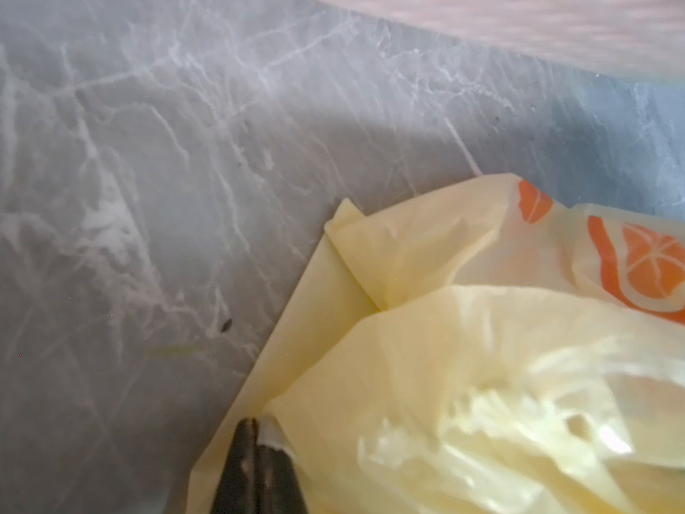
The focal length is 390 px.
The nearer to the camera, of the point at 629,169 and the point at 203,16, is the point at 203,16.
Out of the point at 131,396 and the point at 641,117, closest to the camera is the point at 131,396.
The estimated depth of the point at 197,420 from the camera is 9.7 cm.
Between the point at 295,85 and the point at 5,103, the one more in the foreground is the point at 5,103.
In the real scene, the point at 295,85 and the point at 203,16 are separated by 2.8 cm, point to point.
